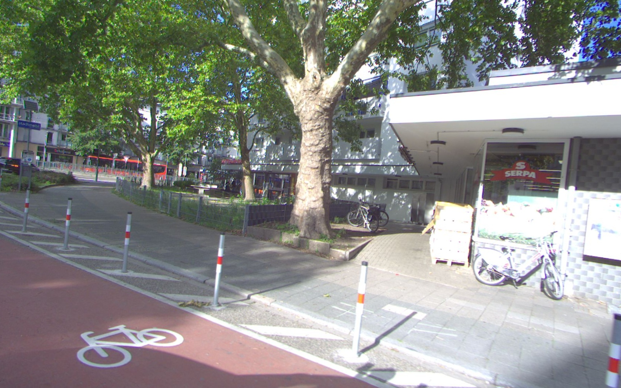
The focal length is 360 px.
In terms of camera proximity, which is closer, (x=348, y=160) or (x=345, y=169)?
(x=345, y=169)

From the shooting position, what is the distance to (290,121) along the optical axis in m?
26.5

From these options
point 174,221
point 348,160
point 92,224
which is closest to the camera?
point 92,224

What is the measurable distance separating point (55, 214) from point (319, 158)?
8.16 m

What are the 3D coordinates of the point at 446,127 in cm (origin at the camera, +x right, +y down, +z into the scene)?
(274, -128, 730)

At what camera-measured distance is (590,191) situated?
6.87 metres

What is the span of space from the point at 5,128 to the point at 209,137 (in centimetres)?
4477

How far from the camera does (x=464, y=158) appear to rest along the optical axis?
1155 cm

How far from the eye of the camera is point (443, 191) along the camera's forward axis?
20.4 meters

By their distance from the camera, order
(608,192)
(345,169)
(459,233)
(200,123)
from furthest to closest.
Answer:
(345,169) → (200,123) → (459,233) → (608,192)

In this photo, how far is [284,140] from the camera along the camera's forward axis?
120ft

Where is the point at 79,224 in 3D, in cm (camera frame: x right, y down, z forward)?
(-603, 78, 956)

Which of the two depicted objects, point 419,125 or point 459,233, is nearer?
point 419,125

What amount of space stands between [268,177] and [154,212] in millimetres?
22931

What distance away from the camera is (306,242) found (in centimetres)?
872

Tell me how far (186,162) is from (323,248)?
7030 cm

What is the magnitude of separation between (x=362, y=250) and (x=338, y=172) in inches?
631

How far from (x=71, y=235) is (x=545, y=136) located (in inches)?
404

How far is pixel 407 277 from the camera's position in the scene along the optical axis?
7251mm

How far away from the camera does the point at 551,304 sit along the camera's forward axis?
621 cm

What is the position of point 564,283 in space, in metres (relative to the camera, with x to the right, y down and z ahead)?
(4.66, 1.57, 6.56)

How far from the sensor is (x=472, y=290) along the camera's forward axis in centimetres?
674
